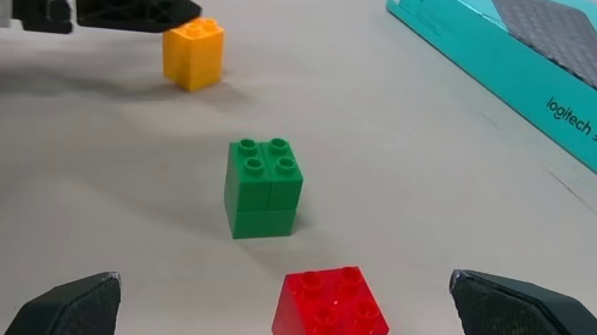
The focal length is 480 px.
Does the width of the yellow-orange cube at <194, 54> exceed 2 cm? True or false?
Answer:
True.
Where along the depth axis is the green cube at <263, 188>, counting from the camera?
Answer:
Approximately 21.6 cm.
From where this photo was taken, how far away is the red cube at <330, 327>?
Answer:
Its depth is about 15.8 cm.
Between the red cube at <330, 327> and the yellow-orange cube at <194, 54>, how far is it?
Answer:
I'd say 21.7 cm.
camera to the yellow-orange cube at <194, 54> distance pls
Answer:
Its depth is about 30.7 cm.
